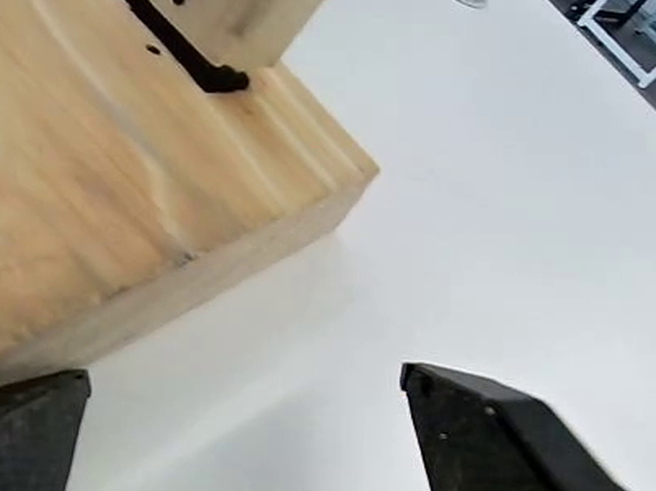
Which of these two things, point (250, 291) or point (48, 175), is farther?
point (250, 291)

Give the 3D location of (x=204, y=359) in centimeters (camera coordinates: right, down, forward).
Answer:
(-3.1, 2.9, 12.0)

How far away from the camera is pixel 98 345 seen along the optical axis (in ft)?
0.323

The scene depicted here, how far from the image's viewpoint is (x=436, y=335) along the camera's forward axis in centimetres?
16.5

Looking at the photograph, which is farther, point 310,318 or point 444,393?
point 310,318

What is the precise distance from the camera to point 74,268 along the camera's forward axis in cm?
8.6

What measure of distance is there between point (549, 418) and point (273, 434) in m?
0.067

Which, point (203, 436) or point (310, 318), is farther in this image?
point (310, 318)

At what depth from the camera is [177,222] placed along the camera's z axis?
0.106m

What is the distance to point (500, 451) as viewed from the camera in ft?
0.223

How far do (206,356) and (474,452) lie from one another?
7.1 cm

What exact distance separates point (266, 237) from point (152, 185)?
1.30 inches

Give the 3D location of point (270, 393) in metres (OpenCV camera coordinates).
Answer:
(-0.015, 0.038, 0.123)

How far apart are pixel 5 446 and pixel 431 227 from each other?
16.5cm

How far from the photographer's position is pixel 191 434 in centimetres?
10.6

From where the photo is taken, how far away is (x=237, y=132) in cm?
14.0

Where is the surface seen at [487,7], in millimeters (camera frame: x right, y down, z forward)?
(100, -151, 369)

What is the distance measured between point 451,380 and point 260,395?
0.055 m

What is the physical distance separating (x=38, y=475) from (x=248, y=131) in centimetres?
10.4

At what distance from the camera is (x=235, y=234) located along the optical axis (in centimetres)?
11.4

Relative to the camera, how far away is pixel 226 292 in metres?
0.138
